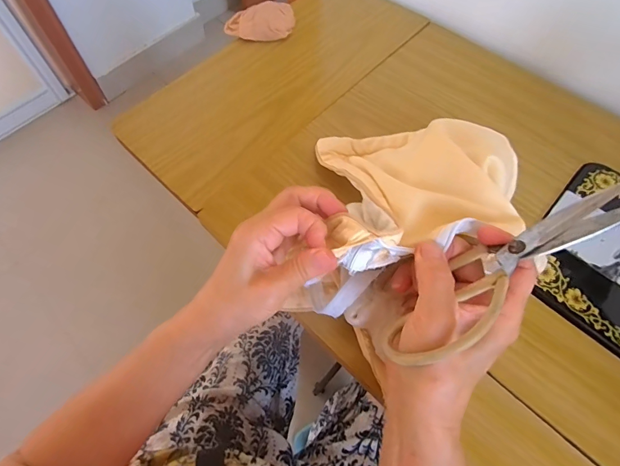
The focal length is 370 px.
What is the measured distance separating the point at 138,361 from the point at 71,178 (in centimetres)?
130.1

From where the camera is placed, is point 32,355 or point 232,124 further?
point 32,355

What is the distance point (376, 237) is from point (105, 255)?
1391 millimetres

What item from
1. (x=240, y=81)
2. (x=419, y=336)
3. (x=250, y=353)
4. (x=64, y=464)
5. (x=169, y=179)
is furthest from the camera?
(x=250, y=353)

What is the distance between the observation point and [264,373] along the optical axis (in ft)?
1.870

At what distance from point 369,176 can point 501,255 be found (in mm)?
117

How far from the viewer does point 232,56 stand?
481 mm

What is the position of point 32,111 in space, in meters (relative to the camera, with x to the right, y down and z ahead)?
(-1.105, -0.484, 1.372)

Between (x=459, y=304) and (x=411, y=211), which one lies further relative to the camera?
(x=411, y=211)

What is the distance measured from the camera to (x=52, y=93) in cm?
137.9

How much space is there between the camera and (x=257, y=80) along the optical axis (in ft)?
1.516

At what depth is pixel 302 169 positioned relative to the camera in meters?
0.401

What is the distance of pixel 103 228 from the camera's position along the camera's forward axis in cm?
135.1

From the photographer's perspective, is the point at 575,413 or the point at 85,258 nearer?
the point at 575,413

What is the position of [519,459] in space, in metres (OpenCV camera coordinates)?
(0.156, 0.168, 0.304)

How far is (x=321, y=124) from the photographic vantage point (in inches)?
16.95

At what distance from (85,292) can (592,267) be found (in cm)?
146.7

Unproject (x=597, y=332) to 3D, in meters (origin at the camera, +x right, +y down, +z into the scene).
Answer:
(0.245, 0.083, 0.345)

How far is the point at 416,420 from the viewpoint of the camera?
0.232 m

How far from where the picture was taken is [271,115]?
437 mm

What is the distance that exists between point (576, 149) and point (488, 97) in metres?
0.113

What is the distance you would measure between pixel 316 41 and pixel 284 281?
0.383m

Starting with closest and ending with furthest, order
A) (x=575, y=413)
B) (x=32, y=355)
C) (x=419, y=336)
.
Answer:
(x=419, y=336)
(x=575, y=413)
(x=32, y=355)
